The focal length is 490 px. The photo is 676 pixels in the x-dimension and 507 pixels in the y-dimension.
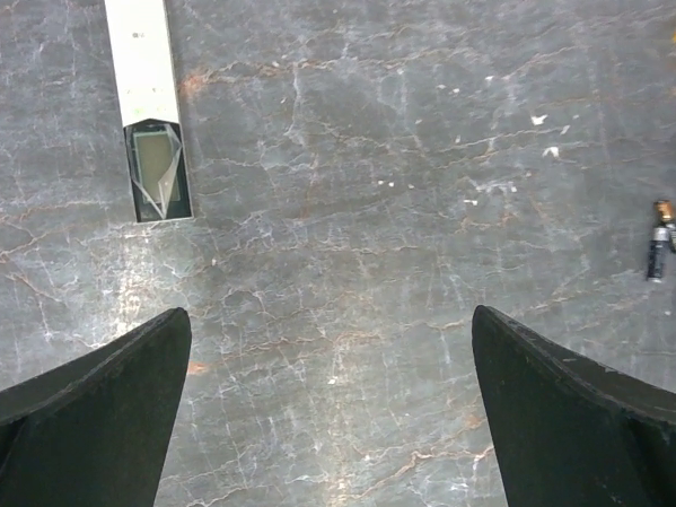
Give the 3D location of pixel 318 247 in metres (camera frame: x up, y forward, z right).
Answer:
(0.003, 0.307, -0.012)

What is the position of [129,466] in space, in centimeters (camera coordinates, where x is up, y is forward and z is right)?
(-4.6, 10.4, -4.5)

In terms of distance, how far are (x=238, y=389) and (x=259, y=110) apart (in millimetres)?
170

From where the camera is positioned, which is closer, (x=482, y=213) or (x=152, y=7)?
(x=152, y=7)

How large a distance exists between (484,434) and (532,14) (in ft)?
0.96

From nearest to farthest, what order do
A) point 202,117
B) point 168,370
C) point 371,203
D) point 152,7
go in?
point 168,370
point 152,7
point 202,117
point 371,203

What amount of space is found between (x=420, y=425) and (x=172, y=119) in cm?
24.7

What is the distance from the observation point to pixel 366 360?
1.043 ft

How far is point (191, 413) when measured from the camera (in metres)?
0.29

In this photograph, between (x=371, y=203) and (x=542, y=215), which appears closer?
(x=371, y=203)

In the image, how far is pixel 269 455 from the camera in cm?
30.5

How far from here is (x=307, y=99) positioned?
30.0 centimetres

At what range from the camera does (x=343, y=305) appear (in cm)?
31.2

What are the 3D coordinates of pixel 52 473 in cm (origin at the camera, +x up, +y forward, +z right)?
(-3.5, 7.7, -4.6)

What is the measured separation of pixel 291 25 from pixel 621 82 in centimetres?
24.2

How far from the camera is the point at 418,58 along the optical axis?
0.32m

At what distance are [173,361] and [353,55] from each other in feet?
0.78

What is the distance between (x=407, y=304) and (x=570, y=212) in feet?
0.46

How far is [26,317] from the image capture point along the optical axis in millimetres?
269

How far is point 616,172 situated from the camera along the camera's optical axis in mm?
357

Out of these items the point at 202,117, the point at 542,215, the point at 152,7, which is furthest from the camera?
the point at 542,215

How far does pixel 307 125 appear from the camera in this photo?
11.86 inches

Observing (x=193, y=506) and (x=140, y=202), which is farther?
(x=193, y=506)
